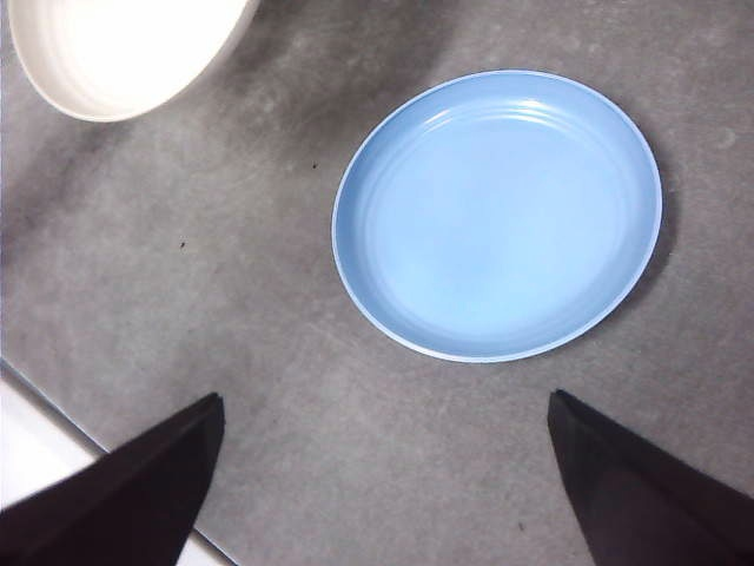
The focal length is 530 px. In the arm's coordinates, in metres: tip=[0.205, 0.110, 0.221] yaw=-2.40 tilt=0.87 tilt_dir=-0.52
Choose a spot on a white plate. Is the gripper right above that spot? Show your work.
White plate: pixel (119, 48)
Spot straight below the gripper: (507, 485)
Offset right in the picture ≈ -0.213 m
Offset up in the picture ≈ 0.264 m
Picture right, in the arm's axes = (cos(yaw), sin(yaw)) = (cos(-2.40), sin(-2.40)) = (-0.737, -0.675)
Picture up, in the arm's axes = (-sin(yaw), cos(yaw)) = (0.675, -0.737)
Move = offset right * picture right + offset up * picture up = -0.213 * (-0.737, -0.675) + 0.264 * (0.675, -0.737) = (0.335, -0.051) m
Goal = tip + move = (0.205, 0.110) + (0.335, -0.051) = (0.540, 0.059) m
Distance to move = sqrt(0.335^2 + (-0.051)^2) = 0.339 m
Lined up (within 0.02 m)? 0.339 >= 0.02, so no
